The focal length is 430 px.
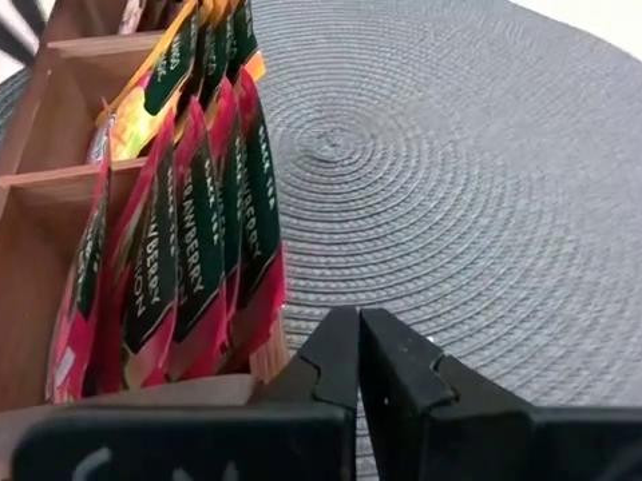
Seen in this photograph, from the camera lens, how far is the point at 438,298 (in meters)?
0.16

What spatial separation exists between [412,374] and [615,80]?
0.25 m

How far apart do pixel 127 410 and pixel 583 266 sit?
0.573ft

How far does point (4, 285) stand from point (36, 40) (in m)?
0.14

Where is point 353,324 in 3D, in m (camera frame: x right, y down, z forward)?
(0.007, 0.018, 0.092)

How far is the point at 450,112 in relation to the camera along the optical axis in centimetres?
22.5

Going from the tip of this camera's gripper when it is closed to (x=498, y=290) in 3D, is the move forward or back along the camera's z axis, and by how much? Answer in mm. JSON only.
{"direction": "forward", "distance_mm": 52}

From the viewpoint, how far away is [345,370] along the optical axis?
2.77 inches

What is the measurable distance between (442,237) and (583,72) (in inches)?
5.97

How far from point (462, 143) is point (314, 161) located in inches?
2.80

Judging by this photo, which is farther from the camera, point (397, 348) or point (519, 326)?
point (519, 326)

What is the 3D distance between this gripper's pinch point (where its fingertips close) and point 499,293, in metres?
0.08

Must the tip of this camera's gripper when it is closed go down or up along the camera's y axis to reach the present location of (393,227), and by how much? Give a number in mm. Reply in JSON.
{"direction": "up", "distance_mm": 24}

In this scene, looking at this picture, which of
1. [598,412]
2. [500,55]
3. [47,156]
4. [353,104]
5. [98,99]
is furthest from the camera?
[500,55]

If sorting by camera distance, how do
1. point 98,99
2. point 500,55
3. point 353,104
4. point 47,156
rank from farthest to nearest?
point 500,55
point 353,104
point 98,99
point 47,156

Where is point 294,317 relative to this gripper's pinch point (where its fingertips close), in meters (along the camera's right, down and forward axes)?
(-0.018, 0.008, 0.047)

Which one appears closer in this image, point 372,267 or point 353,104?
point 372,267

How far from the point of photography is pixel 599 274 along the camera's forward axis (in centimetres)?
16.4

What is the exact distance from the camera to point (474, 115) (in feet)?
0.73

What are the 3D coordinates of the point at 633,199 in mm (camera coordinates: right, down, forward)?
(133, -17, 187)

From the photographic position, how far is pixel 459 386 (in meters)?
0.07

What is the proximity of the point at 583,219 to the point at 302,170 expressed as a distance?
121mm

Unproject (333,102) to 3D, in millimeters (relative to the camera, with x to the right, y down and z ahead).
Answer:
(7, -74, 233)

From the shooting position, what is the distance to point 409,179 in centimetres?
19.7

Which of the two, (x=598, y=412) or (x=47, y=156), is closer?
(x=598, y=412)

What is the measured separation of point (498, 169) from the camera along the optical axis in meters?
0.20

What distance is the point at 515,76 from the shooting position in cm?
24.3
